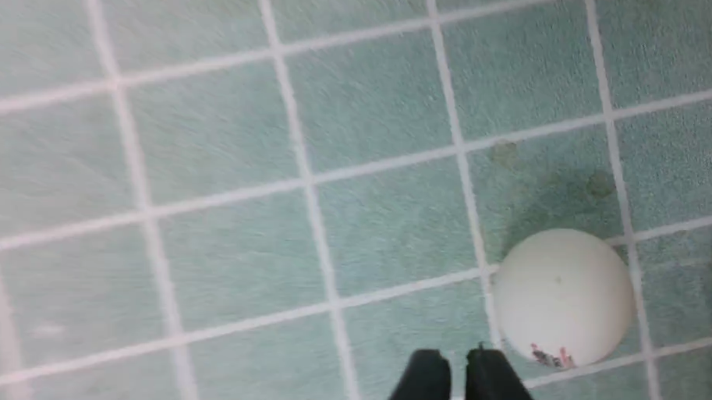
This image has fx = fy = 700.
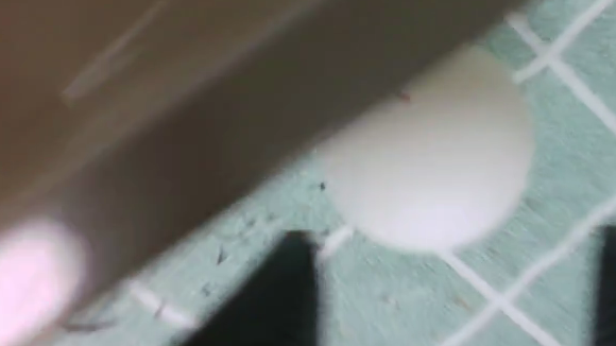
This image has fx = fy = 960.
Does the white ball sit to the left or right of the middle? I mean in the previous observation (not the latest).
right
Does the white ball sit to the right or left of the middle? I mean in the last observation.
right
